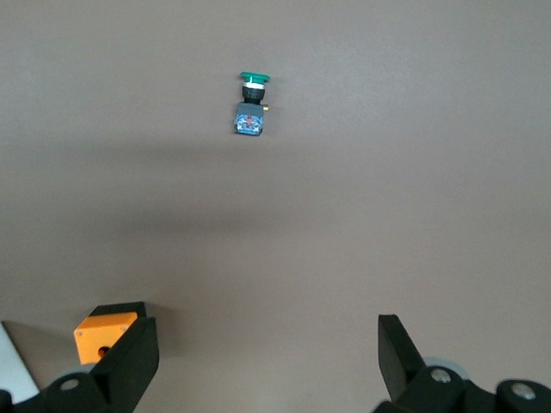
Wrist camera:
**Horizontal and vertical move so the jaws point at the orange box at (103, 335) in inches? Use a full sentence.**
Lining the jaws up with the orange box at (103, 335) requires a translation of 9.3 in to the left and 6.8 in down.

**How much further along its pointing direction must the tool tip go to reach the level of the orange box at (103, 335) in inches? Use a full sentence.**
Looking down the gripper's axis, the fingertips are behind the orange box at (103, 335) by 12.2 in.

